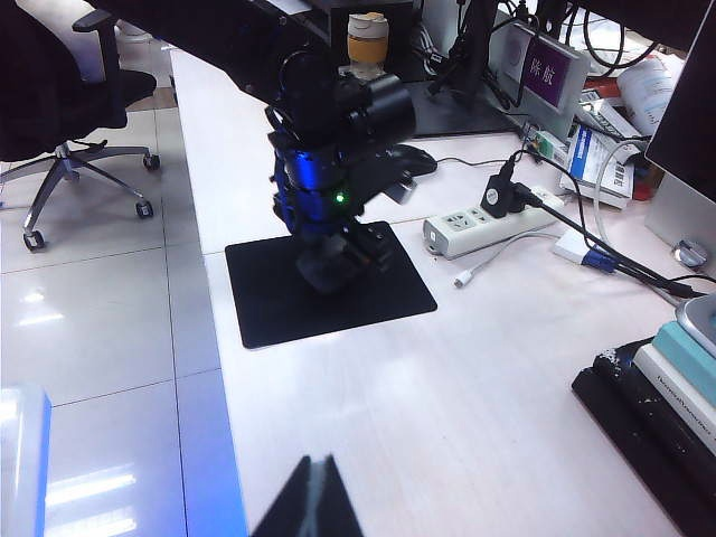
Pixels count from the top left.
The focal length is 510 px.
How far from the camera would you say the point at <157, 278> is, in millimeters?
1676 millimeters

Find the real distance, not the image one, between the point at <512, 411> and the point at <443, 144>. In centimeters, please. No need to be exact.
54 centimeters

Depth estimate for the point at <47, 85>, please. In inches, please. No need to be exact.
57 inches

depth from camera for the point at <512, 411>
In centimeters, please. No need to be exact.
48 centimeters

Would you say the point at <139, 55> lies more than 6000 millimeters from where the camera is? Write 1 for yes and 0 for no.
0

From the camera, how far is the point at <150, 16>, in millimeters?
341 millimeters

